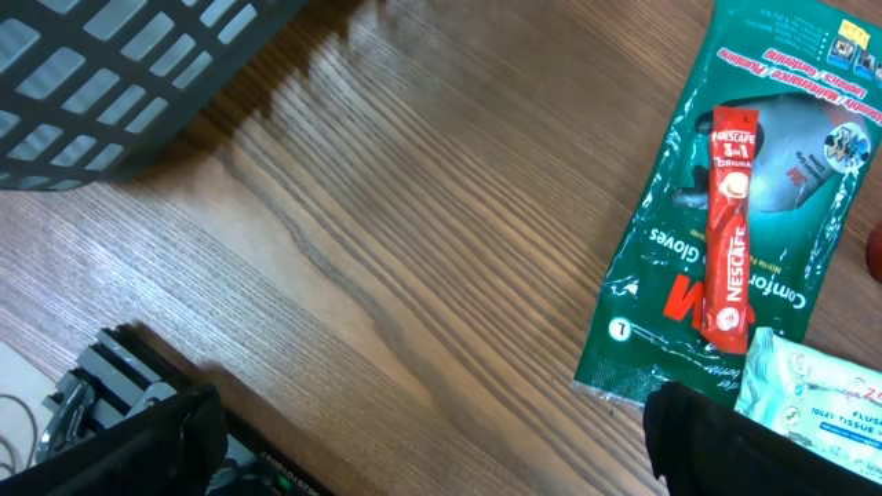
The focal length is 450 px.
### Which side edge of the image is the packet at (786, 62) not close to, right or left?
Left

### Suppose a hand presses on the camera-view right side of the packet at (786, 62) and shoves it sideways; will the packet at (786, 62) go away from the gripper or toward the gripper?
Toward the gripper

